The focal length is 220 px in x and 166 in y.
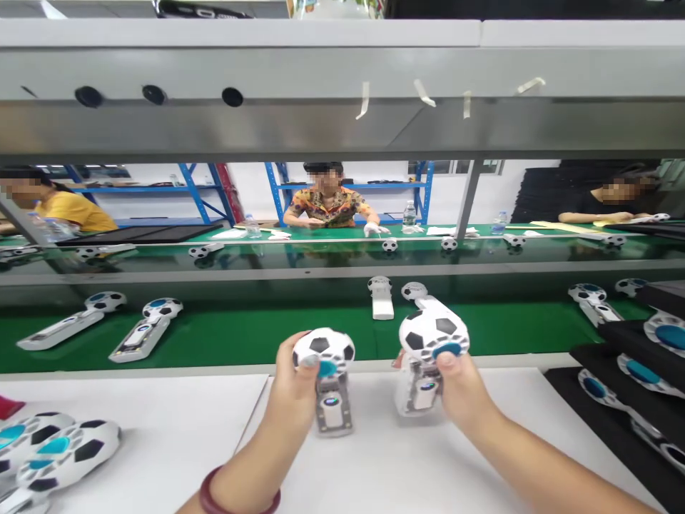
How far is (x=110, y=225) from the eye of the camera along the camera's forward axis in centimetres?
177.5

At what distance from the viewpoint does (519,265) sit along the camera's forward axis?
688 mm

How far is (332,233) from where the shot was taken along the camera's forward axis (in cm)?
141.1

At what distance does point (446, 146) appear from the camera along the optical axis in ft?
3.20

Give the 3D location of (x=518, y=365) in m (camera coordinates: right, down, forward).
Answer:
(0.281, 0.232, 0.327)

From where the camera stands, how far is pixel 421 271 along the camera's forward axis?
111.1 centimetres

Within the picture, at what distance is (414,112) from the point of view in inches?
38.82

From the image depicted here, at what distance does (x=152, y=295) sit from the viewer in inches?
43.39

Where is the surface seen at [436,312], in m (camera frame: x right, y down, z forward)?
(0.089, 0.070, 0.202)

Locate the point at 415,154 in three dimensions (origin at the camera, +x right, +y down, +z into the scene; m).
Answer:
(0.396, -0.733, 1.183)

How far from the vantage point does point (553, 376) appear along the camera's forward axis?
300mm

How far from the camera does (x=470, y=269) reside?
91.6 centimetres

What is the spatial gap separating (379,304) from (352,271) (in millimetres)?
873
